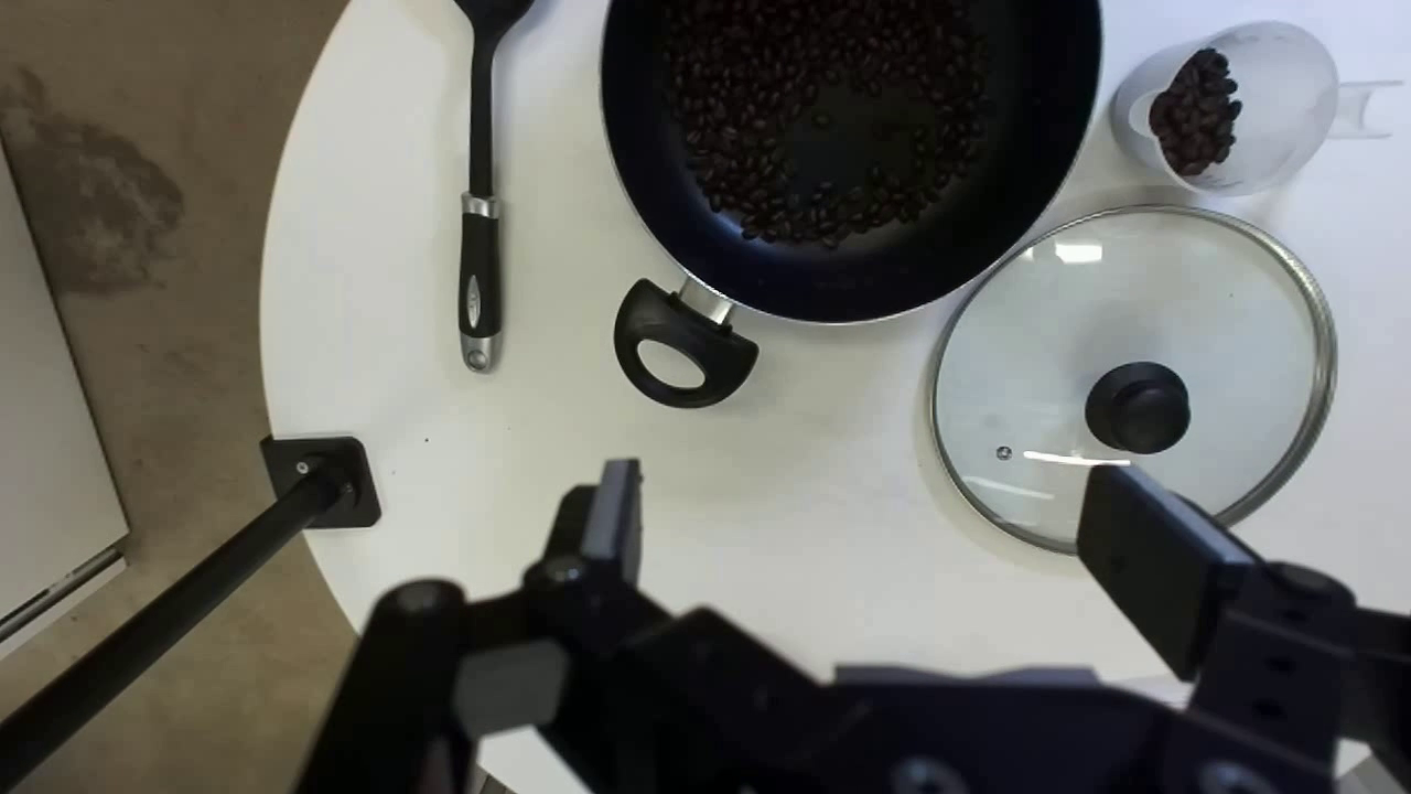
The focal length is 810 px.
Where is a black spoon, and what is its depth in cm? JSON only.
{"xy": [482, 218], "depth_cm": 54.4}
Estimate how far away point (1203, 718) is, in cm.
8.0
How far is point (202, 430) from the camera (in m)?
1.640
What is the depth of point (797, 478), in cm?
60.5
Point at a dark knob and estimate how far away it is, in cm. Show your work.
Position in the image: (1139, 400)
Opposite edges: (1138, 363), (1138, 453)
Size in the image = 453 - 363 = 90 px
Physical size: about 5.7 cm
Depth = focal length * physical size / size in the image = 810 * 5.7 / 90 = 51.3 cm
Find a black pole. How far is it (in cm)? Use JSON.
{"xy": [66, 704], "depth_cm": 42.6}
